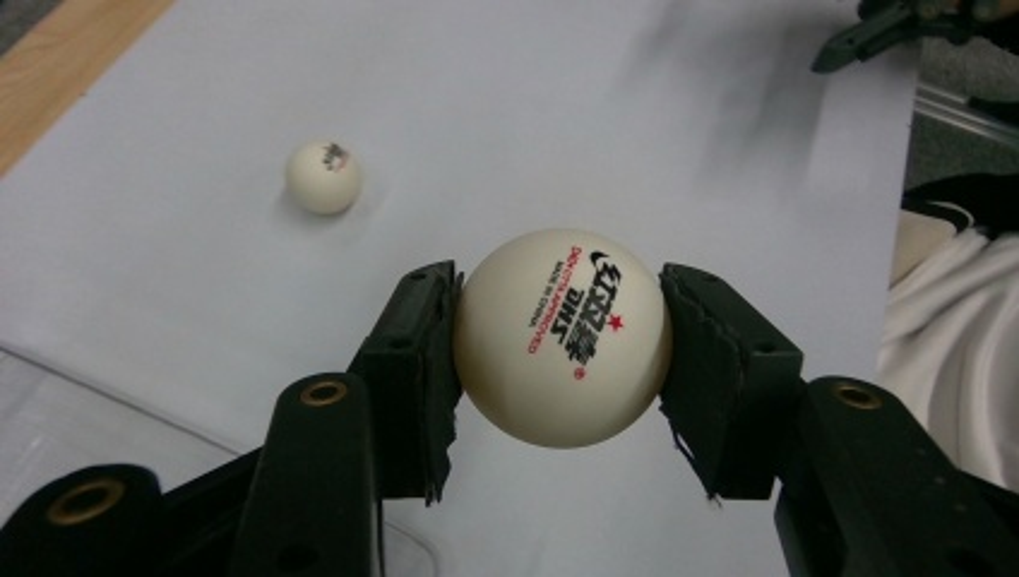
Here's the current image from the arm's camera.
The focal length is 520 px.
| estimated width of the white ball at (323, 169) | 1.5 in. |
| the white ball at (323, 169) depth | 10.6 in. |
